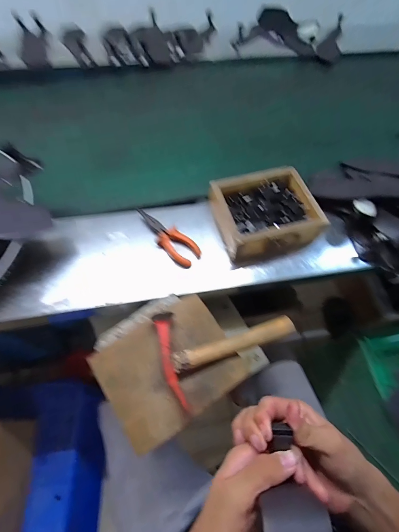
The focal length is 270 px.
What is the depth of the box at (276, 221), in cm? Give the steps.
Endpoints: (216, 225), (317, 202)
Actual span ~ 20.5 cm
Span in the image = sqrt((317 - 216)**2 + (225 - 202)**2) = 104 px
Depth = focal length * actual span / span in the image = 270 * 20.5 / 104 = 53.2 cm
